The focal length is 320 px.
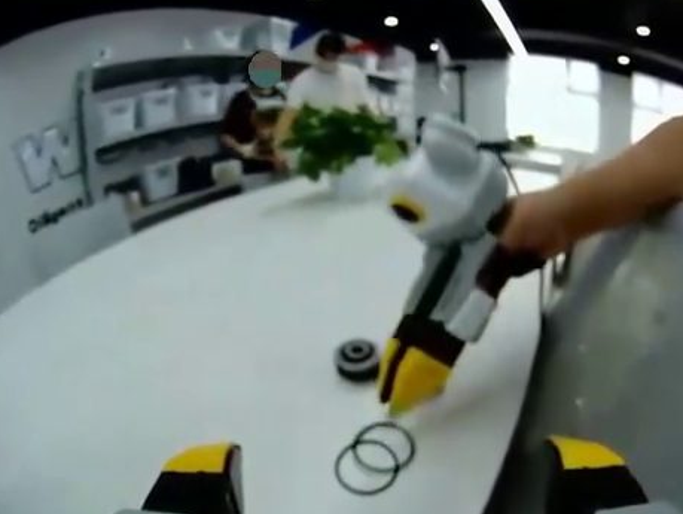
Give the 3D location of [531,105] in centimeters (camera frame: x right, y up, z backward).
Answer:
(279.5, 248.3, -386.1)

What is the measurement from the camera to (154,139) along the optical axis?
220.2 cm

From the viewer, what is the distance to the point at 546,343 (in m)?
0.295

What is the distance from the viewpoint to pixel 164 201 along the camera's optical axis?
197.7 cm

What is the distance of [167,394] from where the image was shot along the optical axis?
0.260m

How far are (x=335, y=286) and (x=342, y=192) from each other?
570mm

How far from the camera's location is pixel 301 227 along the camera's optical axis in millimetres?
715

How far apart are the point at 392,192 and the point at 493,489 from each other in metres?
0.212

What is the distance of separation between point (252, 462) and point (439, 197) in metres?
0.225

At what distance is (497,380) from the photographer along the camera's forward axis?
23.5 centimetres

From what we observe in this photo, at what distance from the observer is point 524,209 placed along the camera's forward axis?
0.204 m

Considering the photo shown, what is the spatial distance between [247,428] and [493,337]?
0.822 ft

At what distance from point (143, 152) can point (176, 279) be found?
7.648ft

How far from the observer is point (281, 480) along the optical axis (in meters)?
0.175

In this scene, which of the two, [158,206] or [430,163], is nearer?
[430,163]

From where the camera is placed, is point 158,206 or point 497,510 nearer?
point 497,510

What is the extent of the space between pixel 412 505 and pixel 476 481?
0.046 metres

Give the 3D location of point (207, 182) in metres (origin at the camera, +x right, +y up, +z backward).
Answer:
(-1.083, 0.616, -2.351)

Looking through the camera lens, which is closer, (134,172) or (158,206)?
(158,206)

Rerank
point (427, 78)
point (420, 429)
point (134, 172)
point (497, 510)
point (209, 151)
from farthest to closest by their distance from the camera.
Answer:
point (427, 78), point (209, 151), point (134, 172), point (420, 429), point (497, 510)

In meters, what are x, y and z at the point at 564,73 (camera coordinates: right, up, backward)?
(3.196, 2.992, -3.356)

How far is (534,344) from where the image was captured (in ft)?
0.880

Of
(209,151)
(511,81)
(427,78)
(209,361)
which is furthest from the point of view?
(427,78)
